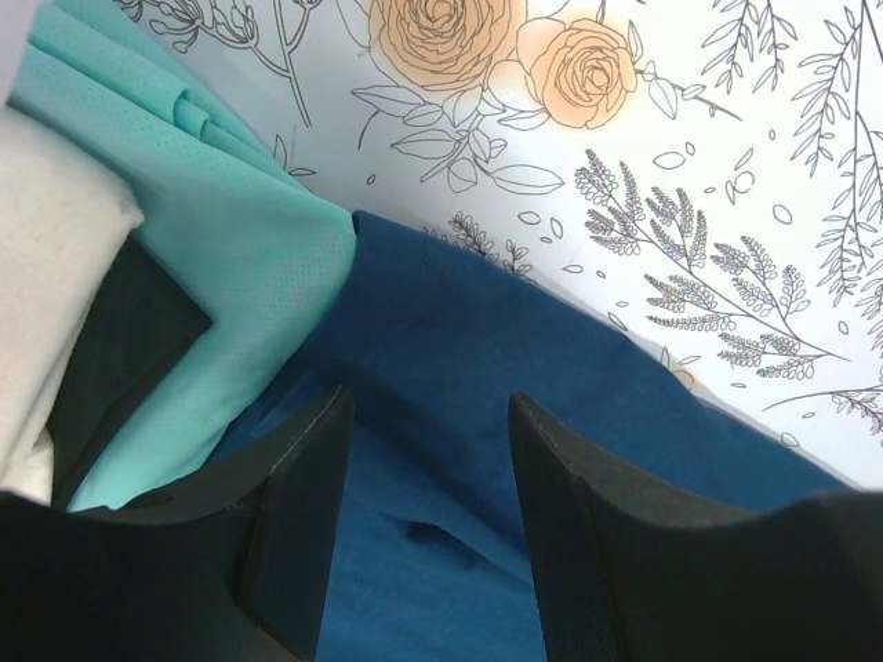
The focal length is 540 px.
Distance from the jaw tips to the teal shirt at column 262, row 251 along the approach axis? Around 25 millimeters.
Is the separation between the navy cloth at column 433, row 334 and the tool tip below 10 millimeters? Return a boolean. False
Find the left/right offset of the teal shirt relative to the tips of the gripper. Left 43 millimeters.
